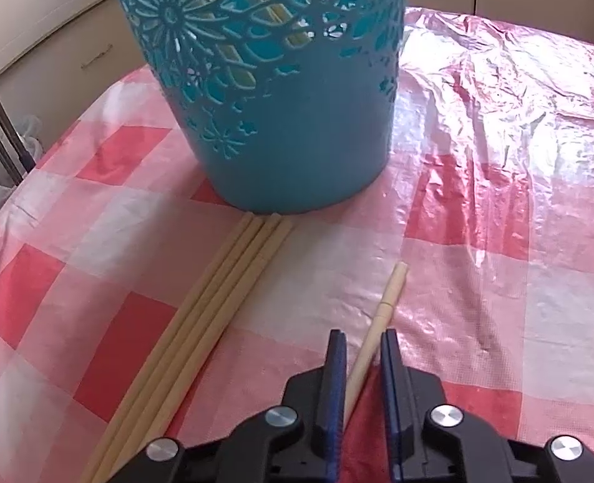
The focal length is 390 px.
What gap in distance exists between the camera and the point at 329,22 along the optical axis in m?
0.104

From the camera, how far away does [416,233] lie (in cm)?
15.4

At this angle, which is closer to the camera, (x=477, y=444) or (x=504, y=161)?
(x=477, y=444)

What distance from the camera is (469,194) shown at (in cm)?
16.1

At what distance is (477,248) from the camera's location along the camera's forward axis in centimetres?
14.3

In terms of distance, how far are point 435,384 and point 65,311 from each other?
16.9 centimetres

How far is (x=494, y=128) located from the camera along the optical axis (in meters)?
0.187

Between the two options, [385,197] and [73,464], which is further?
[385,197]

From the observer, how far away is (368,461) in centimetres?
10.3

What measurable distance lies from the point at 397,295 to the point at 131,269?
122 mm

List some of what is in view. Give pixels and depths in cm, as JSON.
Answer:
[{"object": "cloth", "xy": [584, 269], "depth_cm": 12.5}, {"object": "holder", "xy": [266, 39], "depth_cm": 10.5}]

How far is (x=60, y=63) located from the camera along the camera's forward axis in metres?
0.939

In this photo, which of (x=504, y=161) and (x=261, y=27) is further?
(x=504, y=161)

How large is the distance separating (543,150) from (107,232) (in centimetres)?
24.0

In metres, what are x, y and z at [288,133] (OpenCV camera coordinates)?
(-0.004, -0.039, 0.137)

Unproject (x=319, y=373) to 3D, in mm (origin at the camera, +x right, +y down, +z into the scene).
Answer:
(5, 36, 100)

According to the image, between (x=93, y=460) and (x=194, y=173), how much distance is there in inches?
6.01

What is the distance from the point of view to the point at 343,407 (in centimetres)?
9.2
